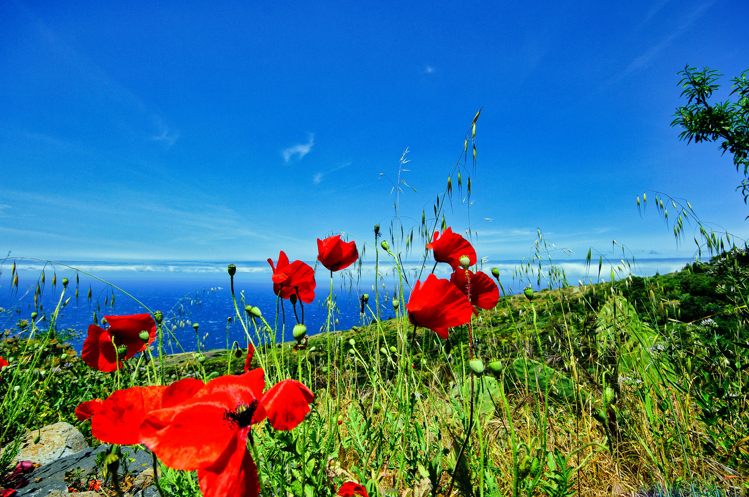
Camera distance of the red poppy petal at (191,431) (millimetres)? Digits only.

140

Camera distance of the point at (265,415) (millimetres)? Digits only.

151

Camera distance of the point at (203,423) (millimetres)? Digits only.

143

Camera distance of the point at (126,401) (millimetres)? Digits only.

167

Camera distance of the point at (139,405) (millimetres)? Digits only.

170

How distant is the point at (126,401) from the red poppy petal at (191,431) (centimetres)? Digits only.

5.0

